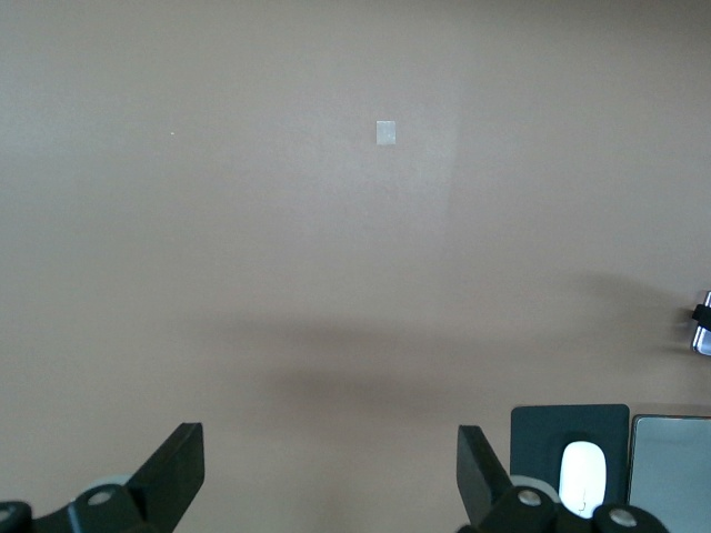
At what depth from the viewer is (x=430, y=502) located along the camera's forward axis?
1.986 feet

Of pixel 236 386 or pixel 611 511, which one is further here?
pixel 236 386

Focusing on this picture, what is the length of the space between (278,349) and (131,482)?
476 mm

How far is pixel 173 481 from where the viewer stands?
0.13 meters

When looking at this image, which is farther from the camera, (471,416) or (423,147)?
(471,416)

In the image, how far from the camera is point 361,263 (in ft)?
1.88

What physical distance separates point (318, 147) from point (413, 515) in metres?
0.53

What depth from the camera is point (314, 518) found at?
612 mm

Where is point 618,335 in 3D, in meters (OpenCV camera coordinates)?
(0.349, 0.087, 0.575)

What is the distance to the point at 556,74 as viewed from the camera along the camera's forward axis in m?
0.54

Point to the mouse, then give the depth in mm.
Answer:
[578, 490], 580 mm

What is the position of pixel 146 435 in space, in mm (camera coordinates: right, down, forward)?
(-301, 233, 604)

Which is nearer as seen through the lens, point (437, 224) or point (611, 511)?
point (611, 511)

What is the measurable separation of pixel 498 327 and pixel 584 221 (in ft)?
0.58

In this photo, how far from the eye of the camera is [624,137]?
54.8 centimetres

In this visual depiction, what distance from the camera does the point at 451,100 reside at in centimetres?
54.8

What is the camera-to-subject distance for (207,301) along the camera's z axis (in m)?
0.58

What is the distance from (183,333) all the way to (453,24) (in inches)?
21.12
